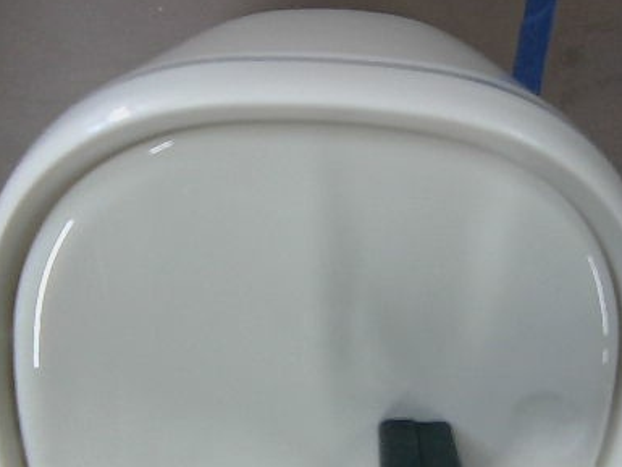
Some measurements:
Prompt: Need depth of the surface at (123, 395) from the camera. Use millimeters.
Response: 148 mm.

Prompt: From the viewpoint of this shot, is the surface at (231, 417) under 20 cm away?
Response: Yes.

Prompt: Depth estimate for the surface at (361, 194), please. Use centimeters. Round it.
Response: 13 cm.

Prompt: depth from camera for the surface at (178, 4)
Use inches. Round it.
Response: 10 in.

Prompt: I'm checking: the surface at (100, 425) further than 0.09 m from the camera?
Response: Yes.

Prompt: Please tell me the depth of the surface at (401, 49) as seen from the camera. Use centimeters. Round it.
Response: 20 cm.

